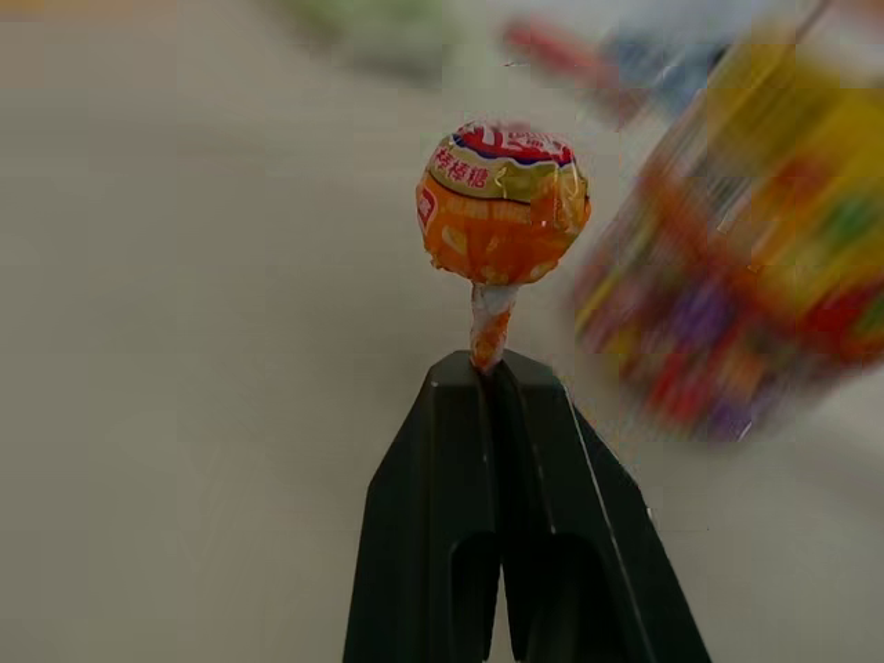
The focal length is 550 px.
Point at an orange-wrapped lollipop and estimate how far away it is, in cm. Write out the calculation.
Location: (500, 202)
Endpoints: (418, 187), (548, 272)
Span in pixels = √((548 − 418)² + (272 − 187)²) = 155 px
Physical span ≈ 2.5 cm
Distance = focal length × physical span / span in pixels = 550 × 2.5 / 155 = 8.9 cm
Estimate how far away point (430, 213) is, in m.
0.088
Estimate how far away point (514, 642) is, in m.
0.069
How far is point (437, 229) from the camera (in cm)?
8.7
